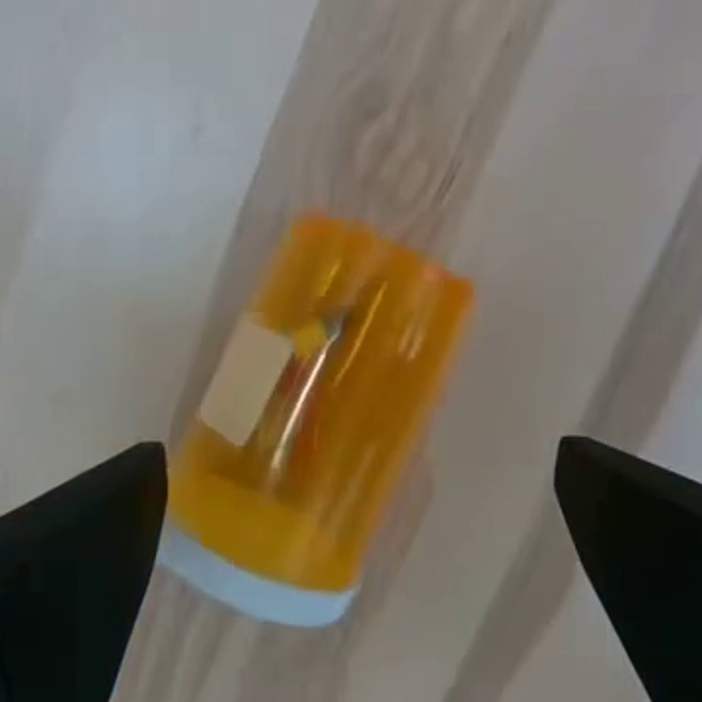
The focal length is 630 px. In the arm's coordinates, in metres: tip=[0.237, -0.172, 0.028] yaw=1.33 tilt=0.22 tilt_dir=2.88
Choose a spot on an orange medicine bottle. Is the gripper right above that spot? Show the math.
Orange medicine bottle: pixel (324, 420)
Spot straight below the gripper: (351, 442)
Offset right in the image ≈ -0.005 m
Offset up in the image ≈ 0.005 m
Image right, in the arm's axes = (cos(yaw), sin(yaw)) = (cos(1.33), sin(1.33)) = (0.238, 0.971)
Image up, in the arm's axes = (-sin(yaw), cos(yaw)) = (-0.971, 0.238)
Move = offset right · image right + offset up · image up = -0.005 · (0.238, 0.971) + 0.005 · (-0.971, 0.238) = (-0.006, -0.004) m
Goal = tip + move = (0.237, -0.172) + (-0.006, -0.004) = (0.231, -0.176) m
Length of the move = √((-0.006)² + (-0.004)²) = 0.007 m
Lined up (within 0.02 m)? 0.007 < 0.02, so yes
